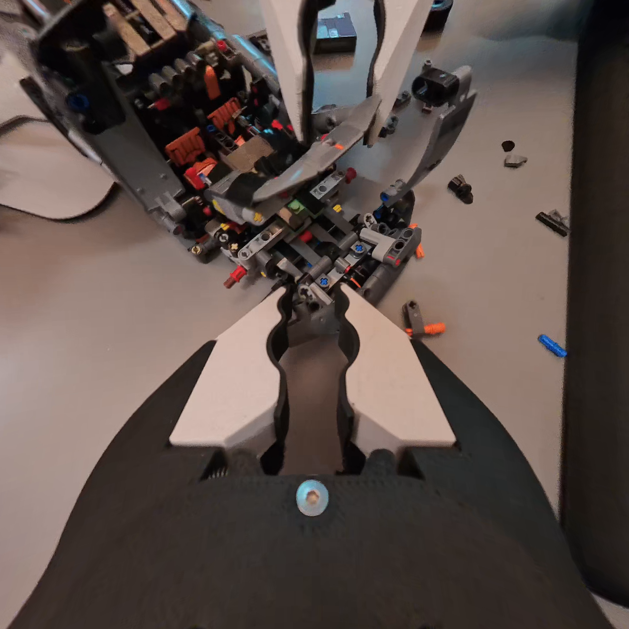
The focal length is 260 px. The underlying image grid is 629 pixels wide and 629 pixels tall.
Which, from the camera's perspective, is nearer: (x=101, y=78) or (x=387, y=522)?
(x=387, y=522)

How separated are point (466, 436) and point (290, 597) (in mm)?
49

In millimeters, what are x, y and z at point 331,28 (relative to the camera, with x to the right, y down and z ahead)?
(15, -253, 234)

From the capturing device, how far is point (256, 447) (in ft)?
0.229

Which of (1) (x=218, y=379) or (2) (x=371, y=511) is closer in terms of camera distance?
(2) (x=371, y=511)

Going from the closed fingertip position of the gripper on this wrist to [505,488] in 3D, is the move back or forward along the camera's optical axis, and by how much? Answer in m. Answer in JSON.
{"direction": "back", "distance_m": 0.098}

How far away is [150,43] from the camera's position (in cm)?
12.3

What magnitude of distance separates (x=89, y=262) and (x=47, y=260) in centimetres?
2.7

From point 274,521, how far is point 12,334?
0.700 ft

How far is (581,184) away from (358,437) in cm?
25.8

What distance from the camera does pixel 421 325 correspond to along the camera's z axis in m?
0.163

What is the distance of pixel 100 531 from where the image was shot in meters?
0.048

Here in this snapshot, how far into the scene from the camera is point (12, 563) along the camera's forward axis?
0.131 meters

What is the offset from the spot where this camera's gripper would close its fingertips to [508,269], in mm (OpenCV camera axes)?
(134, -15, 31)

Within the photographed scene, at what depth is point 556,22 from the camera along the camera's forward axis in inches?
10.11

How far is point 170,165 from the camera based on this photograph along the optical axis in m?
0.145

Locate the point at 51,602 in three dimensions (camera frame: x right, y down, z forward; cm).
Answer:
(-4.1, 4.4, 4.1)

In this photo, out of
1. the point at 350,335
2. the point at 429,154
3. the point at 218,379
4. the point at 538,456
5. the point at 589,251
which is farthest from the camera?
the point at 589,251

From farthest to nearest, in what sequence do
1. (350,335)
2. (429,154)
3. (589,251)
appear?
(589,251) → (429,154) → (350,335)

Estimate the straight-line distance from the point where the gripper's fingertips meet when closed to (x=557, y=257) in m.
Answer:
0.176

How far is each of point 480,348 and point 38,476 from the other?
0.262m

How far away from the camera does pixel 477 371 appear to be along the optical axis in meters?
0.163

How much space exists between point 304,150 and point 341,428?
152mm

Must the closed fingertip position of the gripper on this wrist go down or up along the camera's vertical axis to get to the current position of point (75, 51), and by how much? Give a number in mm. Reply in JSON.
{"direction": "up", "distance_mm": 77}

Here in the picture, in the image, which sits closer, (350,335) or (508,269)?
(350,335)

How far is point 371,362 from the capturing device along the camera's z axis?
0.084 metres

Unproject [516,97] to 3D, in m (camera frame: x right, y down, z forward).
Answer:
(0.174, -0.188, 0.228)
